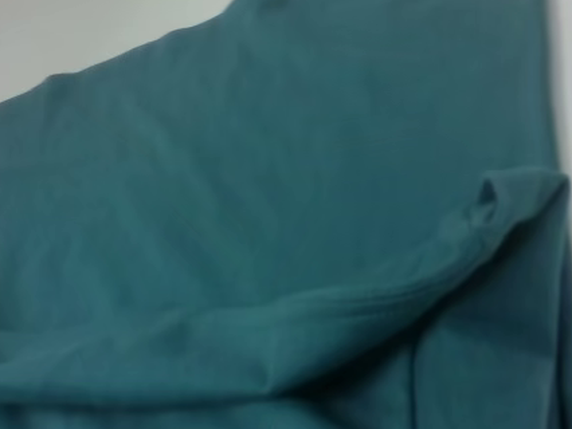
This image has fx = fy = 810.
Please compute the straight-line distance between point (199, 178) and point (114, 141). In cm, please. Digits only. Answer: 9.7
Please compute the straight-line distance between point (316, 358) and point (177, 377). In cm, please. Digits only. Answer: 5.8
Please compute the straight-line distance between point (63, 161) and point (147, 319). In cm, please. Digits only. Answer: 19.2
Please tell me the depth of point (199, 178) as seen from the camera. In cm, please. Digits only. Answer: 42.0
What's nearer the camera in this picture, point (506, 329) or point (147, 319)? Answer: point (506, 329)
